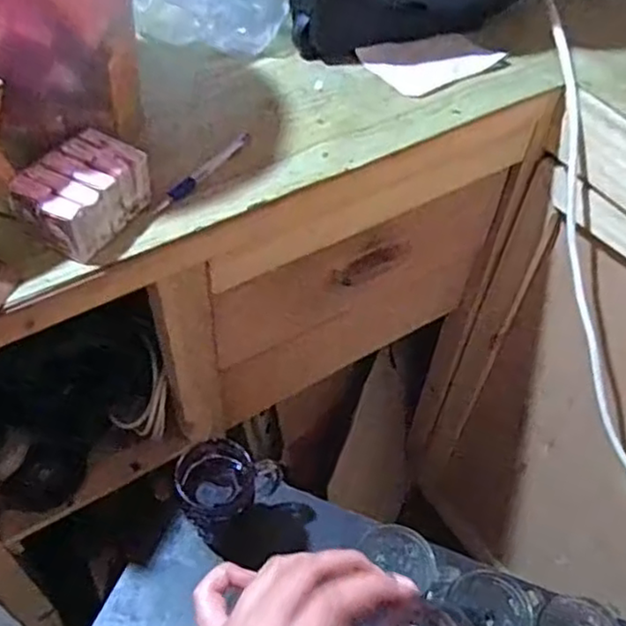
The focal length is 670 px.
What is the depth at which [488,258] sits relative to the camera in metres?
0.95

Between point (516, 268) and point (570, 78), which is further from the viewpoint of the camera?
point (516, 268)

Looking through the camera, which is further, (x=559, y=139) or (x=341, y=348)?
(x=341, y=348)

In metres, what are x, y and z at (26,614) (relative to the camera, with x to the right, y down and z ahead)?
(-0.391, 0.413, 0.867)

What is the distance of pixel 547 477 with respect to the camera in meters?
1.06

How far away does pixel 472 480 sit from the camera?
125.8 cm

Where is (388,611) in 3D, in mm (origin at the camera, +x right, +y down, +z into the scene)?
(34, 136, 292)

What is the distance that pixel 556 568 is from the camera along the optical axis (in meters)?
1.12

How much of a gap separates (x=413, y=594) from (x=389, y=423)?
2.986ft

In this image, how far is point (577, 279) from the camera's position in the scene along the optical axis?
0.81 m

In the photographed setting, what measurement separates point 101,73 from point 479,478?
0.96 meters

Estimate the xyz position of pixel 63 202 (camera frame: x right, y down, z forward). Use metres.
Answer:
(-0.200, -0.085, 0.547)

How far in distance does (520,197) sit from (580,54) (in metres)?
0.17

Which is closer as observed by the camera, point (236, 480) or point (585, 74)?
point (236, 480)

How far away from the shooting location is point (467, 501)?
4.180 feet

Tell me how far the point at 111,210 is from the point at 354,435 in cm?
59.9

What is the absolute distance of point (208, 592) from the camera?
13.37 inches

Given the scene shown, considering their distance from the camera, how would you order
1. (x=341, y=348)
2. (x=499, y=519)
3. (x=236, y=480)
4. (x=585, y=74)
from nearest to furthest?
(x=236, y=480) < (x=585, y=74) < (x=341, y=348) < (x=499, y=519)

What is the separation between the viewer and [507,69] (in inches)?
31.12

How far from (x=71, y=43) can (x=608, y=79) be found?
1.811ft

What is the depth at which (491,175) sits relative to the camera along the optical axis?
0.82m

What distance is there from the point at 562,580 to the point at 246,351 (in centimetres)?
72.7

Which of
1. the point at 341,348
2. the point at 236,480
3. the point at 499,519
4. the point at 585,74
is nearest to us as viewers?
the point at 236,480
